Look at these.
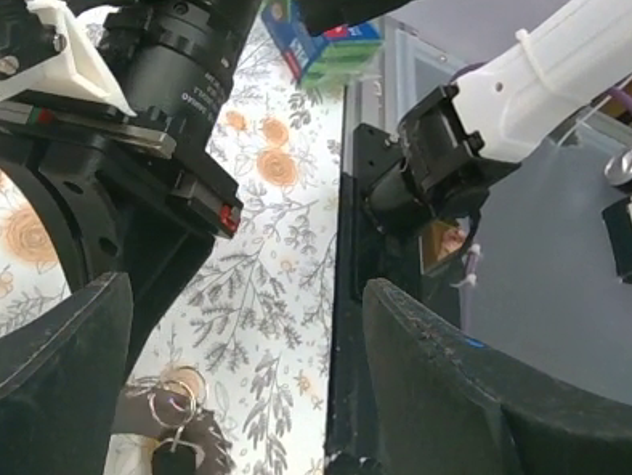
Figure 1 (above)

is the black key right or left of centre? left
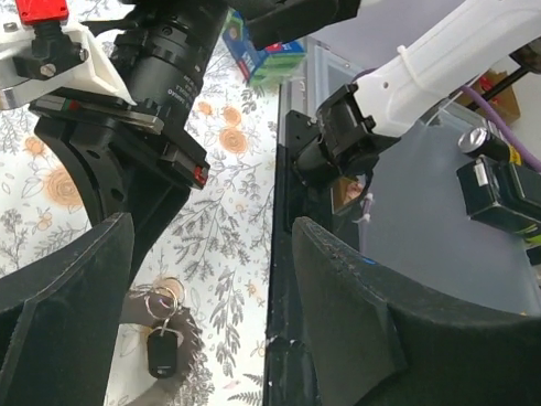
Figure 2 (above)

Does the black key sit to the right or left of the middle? left
